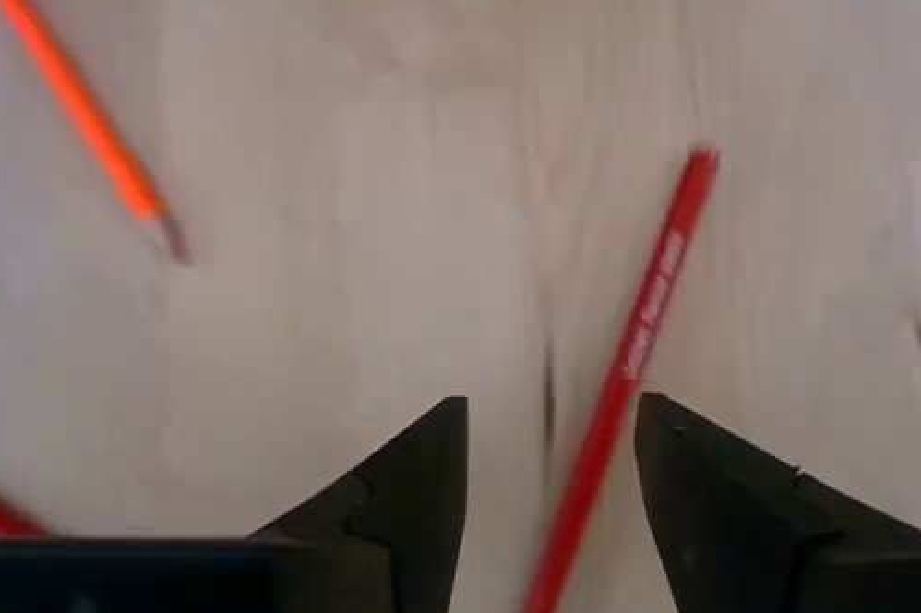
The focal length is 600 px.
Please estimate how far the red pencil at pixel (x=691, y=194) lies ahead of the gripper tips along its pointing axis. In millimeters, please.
about 55 mm
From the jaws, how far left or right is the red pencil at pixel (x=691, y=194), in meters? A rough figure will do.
right 0.04 m
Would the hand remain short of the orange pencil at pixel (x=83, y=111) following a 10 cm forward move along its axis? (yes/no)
no
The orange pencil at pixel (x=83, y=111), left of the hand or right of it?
left
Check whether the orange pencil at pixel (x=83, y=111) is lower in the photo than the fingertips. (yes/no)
no
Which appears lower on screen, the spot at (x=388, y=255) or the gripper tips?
the gripper tips
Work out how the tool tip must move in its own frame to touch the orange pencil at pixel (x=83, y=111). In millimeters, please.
left 120 mm / up 54 mm / forward 74 mm
